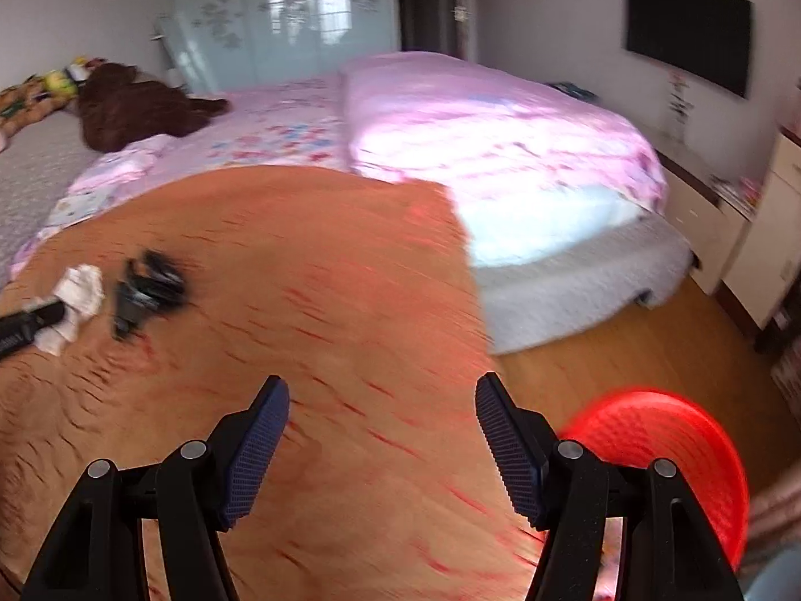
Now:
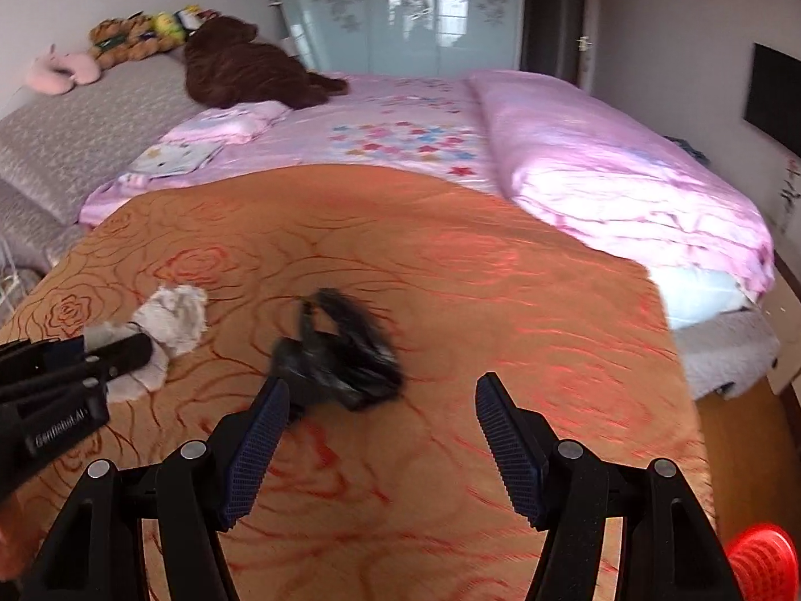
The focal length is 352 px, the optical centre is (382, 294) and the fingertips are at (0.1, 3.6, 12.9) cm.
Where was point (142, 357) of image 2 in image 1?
[59, 314]
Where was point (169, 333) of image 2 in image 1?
[76, 298]
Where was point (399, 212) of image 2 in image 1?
[236, 196]
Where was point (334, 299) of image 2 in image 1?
[150, 255]
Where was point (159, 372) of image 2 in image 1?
[72, 327]
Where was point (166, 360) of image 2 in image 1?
[76, 319]
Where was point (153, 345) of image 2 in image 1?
[66, 307]
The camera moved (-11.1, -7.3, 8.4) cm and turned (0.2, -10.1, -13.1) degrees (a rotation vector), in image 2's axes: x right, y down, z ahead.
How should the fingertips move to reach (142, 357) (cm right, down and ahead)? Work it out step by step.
In image 1: (59, 314)
Lens distortion: too large to triangulate
Depth by eye ≈ 15.9 cm
Right of the camera ≈ -13.3 cm
Down from the camera ≈ 3.4 cm
From the fingertips = (right, down, depth) − fingertips = (-13.3, 3.4, 15.9) − (0.1, 3.6, 12.9) = (-13.4, -0.2, 3.0) cm
Would the fingertips close on that exact spot? no
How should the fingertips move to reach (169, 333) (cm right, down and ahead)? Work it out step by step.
In image 1: (76, 298)
Lens distortion: too large to triangulate
Depth by eye ≈ 17.7 cm
Right of the camera ≈ -12.4 cm
Down from the camera ≈ 2.2 cm
From the fingertips = (right, down, depth) − fingertips = (-12.4, 2.2, 17.7) − (0.1, 3.6, 12.9) = (-12.5, -1.4, 4.8) cm
Would the fingertips close on that exact spot? no
